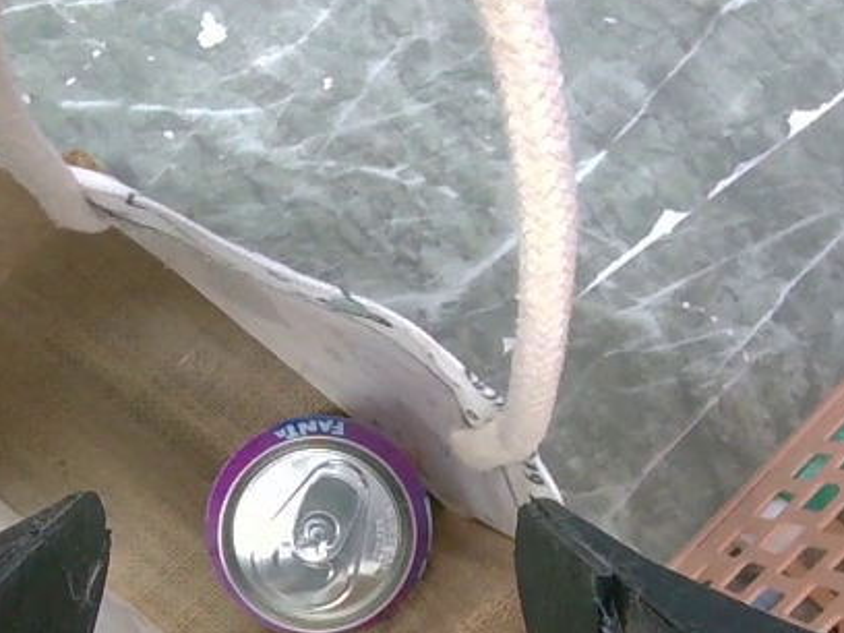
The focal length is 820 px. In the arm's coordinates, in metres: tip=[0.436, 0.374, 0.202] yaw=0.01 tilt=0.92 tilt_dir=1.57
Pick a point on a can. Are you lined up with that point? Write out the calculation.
Can: pixel (311, 543)
Going straight down, the gripper lands at: (329, 483)
Gap right in the picture ≈ -0.005 m
Gap up in the picture ≈ -0.017 m
Picture right, in the arm's axes = (cos(yaw), sin(yaw)) = (cos(0.01), sin(0.01)) = (1.000, 0.010)
Picture up, in the arm's axes = (-sin(yaw), cos(yaw)) = (-0.010, 1.000)
Move = gap right × picture right + gap up × picture up = -0.005 × (1.000, 0.010) + (-0.017) × (-0.010, 1.000) = (-0.005, -0.017) m
Target = tip + move = (0.436, 0.374) + (-0.005, -0.017) = (0.431, 0.357) m
Length of the move = √((-0.005)² + (-0.017)²) = 0.018 m
Lined up (within 0.02 m)? 0.018 < 0.02, so yes
